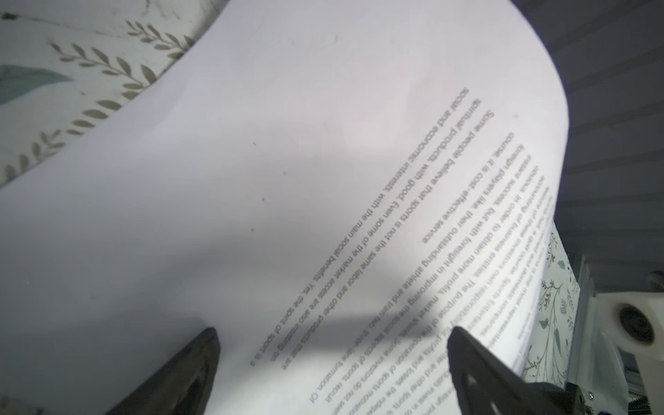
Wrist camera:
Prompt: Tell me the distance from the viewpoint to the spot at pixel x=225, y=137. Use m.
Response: around 0.101 metres

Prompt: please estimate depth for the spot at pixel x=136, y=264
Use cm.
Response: around 8.6 centimetres

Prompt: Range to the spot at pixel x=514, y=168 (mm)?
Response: around 101 millimetres

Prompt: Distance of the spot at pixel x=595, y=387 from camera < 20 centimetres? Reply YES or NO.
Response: NO

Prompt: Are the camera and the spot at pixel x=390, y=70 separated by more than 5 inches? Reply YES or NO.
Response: NO

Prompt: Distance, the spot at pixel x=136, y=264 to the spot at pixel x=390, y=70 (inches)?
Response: around 4.7 inches

